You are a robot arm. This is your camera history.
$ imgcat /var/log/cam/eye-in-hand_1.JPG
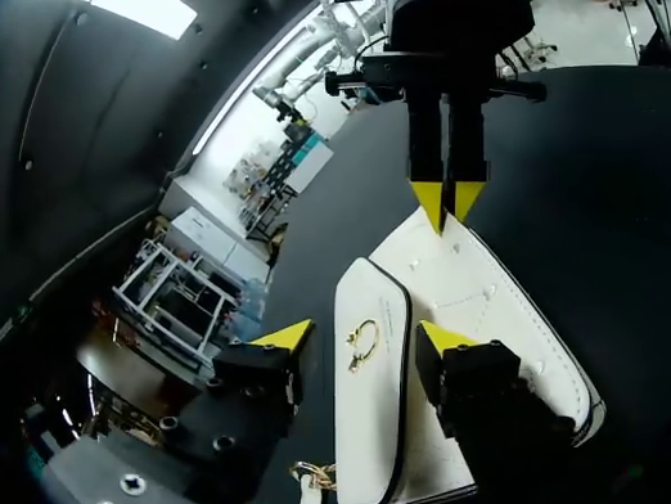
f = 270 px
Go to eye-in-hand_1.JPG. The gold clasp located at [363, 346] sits 17.7 centimeters from the camera.
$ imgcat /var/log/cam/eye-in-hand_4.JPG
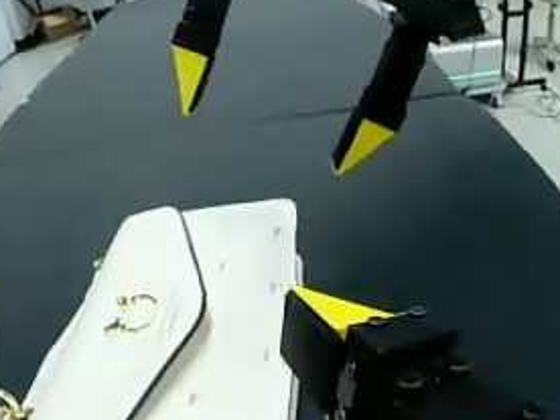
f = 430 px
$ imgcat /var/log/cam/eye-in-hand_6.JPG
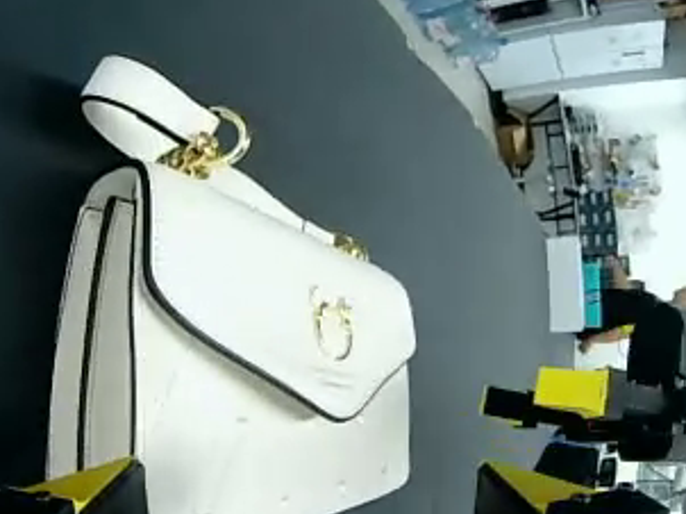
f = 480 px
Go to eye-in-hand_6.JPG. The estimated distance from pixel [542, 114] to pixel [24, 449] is 581.5 centimeters.
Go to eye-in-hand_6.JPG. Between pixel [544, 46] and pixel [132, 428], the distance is 476.4 centimeters.
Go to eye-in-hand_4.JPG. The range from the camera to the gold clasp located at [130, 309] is 23.9 centimeters.
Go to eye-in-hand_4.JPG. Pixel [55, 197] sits 43.1 centimeters from the camera.
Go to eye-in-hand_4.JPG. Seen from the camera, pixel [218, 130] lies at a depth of 51.4 centimeters.
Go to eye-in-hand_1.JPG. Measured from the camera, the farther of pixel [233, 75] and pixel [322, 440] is pixel [233, 75].
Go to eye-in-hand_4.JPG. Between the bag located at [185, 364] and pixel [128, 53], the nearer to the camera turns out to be the bag located at [185, 364].
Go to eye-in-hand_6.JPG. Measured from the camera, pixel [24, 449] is 13.8 centimeters away.
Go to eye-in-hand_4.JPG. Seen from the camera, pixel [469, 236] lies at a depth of 34.1 centimeters.
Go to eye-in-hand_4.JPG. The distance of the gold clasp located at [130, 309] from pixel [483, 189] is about 32.6 centimeters.
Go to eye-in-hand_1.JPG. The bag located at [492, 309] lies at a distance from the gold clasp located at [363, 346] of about 9.0 centimeters.
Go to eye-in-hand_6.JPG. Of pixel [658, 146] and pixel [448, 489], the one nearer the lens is pixel [448, 489].
